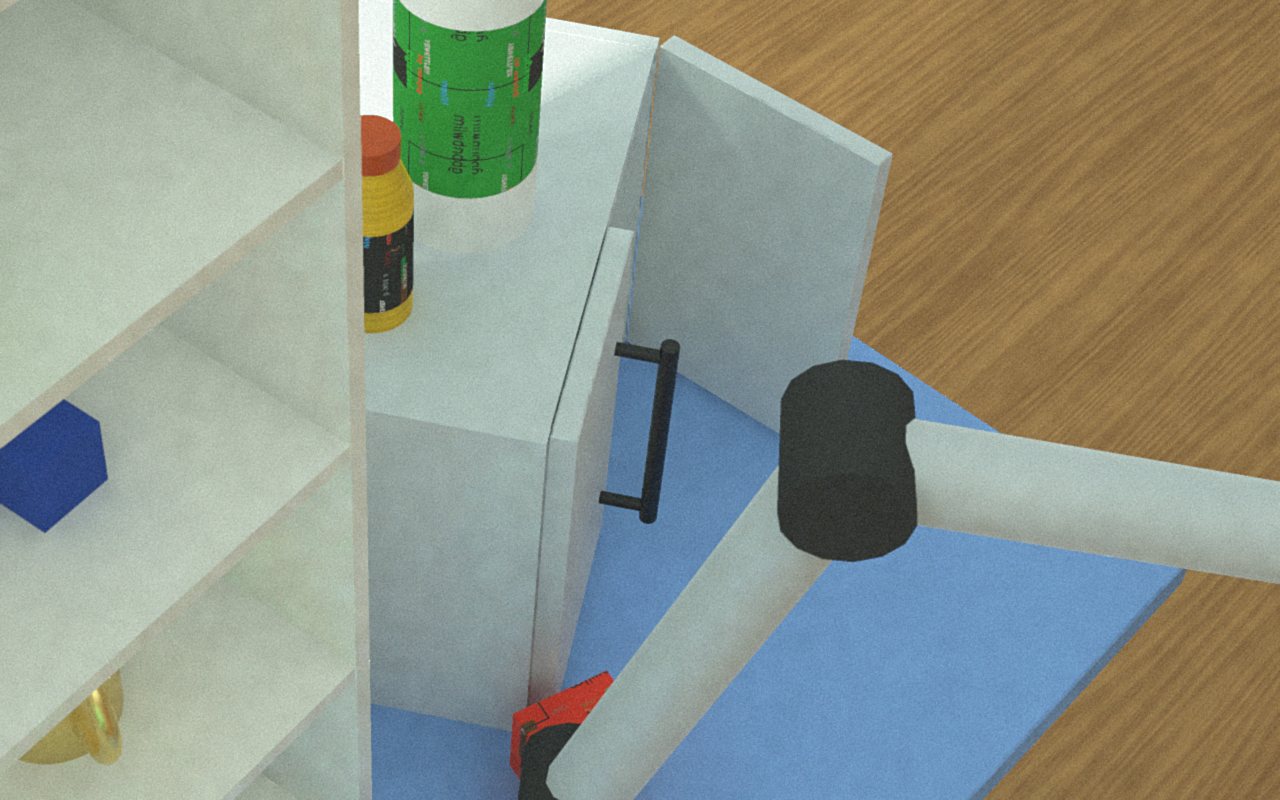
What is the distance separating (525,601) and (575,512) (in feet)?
0.203

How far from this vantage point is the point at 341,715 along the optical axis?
114.2 cm

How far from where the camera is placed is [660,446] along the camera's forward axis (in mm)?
1281

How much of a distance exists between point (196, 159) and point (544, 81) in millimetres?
463

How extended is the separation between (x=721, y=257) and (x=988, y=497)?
0.493m

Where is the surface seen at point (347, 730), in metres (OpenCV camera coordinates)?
(-0.150, 0.170, 1.148)

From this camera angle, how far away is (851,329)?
1.370 metres

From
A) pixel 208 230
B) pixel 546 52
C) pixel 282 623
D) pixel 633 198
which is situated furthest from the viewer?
pixel 633 198

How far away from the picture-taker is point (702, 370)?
1469mm

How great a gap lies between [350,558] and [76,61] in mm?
275

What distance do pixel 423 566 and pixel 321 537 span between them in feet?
0.514

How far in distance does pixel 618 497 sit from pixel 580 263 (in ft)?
0.633

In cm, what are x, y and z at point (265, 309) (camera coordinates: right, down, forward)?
(-15.9, -3.8, 94.9)

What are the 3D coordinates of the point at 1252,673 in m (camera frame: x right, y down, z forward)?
(0.675, 0.301, 2.465)

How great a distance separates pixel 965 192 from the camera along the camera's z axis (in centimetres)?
295.0

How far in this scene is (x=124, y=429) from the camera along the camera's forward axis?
970mm

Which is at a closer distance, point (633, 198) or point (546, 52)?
point (546, 52)

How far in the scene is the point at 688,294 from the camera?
56.35 inches

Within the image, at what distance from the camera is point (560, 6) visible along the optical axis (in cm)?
313.9

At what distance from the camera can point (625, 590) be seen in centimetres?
136.7

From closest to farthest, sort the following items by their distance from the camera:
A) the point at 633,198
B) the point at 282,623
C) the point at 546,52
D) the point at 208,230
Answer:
1. the point at 208,230
2. the point at 282,623
3. the point at 546,52
4. the point at 633,198

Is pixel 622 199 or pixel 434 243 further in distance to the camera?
pixel 622 199

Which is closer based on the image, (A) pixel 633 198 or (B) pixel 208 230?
(B) pixel 208 230
